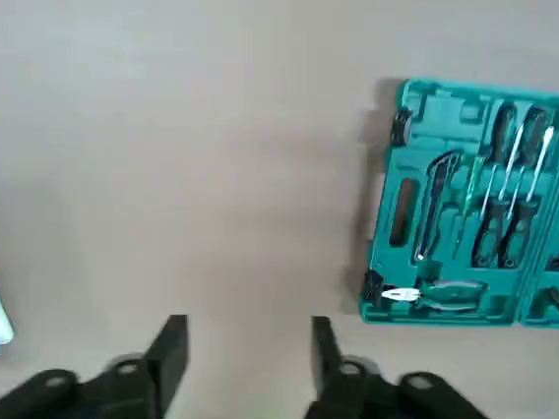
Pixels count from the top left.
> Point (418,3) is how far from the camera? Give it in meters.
0.480 m
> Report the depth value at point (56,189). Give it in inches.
19.7 in
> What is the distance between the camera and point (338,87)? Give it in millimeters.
500 mm
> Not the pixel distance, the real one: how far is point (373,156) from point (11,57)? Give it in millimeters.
474 mm
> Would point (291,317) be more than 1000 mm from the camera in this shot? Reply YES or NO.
NO
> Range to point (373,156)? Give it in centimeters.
53.5 cm
